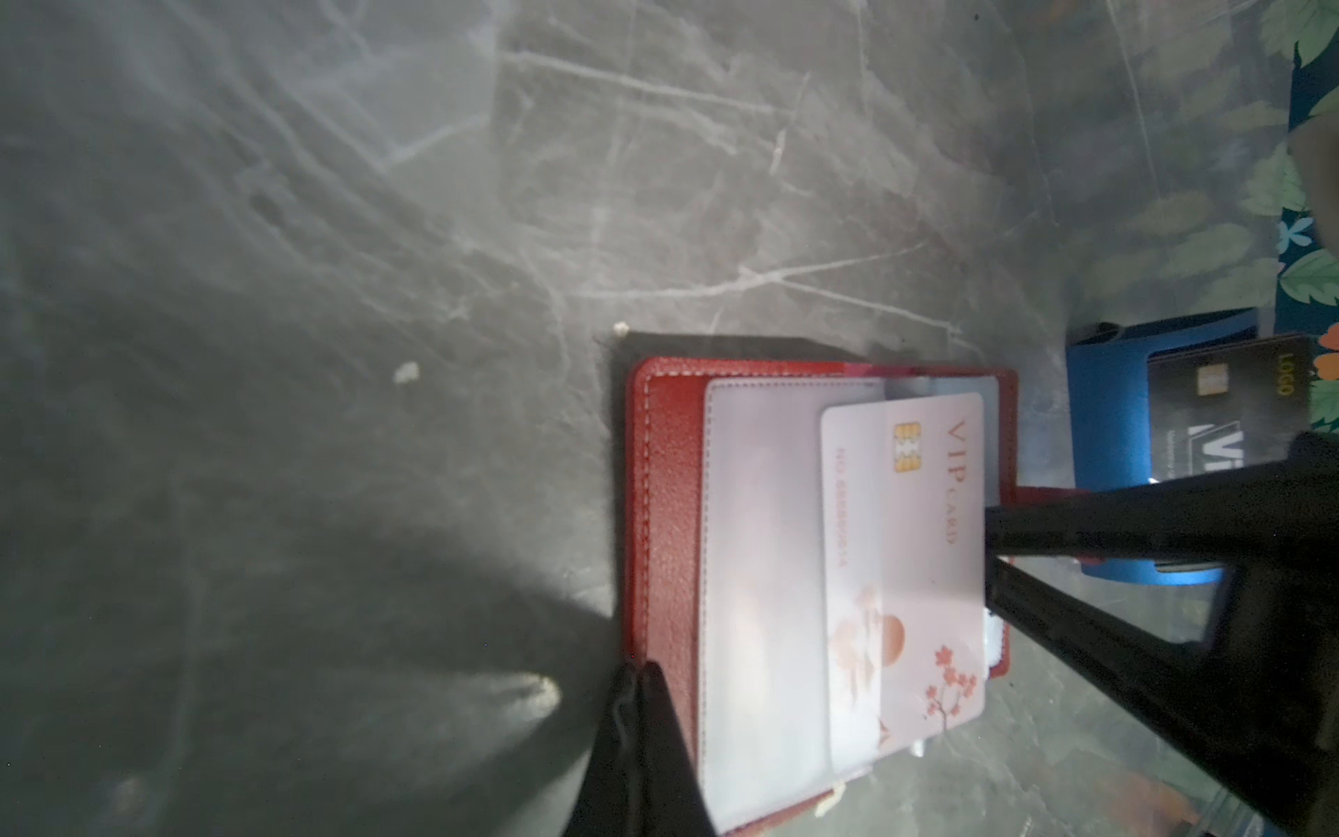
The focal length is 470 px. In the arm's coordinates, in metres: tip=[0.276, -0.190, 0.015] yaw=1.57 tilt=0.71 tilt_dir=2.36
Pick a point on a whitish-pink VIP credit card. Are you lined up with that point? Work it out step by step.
Whitish-pink VIP credit card: pixel (920, 544)
Going straight down, the gripper lands at: (646, 675)
Offset right in the picture: about 0.073 m
Offset up in the picture: about 0.020 m
Picture right, in the arm's axes = (cos(yaw), sin(yaw)) = (cos(1.57), sin(1.57)) = (0.001, 1.000)
Picture up, in the arm's axes = (-sin(yaw), cos(yaw)) = (-1.000, 0.001)
Move = offset right * picture right + offset up * picture up = 0.073 * (0.001, 1.000) + 0.020 * (-1.000, 0.001) = (-0.020, 0.073) m
New position = tip + move = (0.276, -0.190) + (-0.020, 0.073) = (0.256, -0.117) m
Length of the move = sqrt((-0.020)^2 + 0.073^2) = 0.076 m
Lined up (within 0.02 m)? 0.076 >= 0.02, so no
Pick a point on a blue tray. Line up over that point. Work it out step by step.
Blue tray: pixel (1107, 421)
Going straight down, the gripper lands at: (646, 675)
Offset right in the picture: about 0.216 m
Offset up in the picture: about 0.050 m
Picture right, in the arm's axes = (cos(yaw), sin(yaw)) = (cos(1.57), sin(1.57)) = (0.001, 1.000)
Picture up, in the arm's axes = (-sin(yaw), cos(yaw)) = (-1.000, 0.001)
Move = offset right * picture right + offset up * picture up = 0.216 * (0.001, 1.000) + 0.050 * (-1.000, 0.001) = (-0.050, 0.216) m
New position = tip + move = (0.276, -0.190) + (-0.050, 0.216) = (0.226, 0.026) m
Length of the move = sqrt((-0.050)^2 + 0.216^2) = 0.222 m
Already lined up (within 0.02 m)? 0.222 >= 0.02, so no
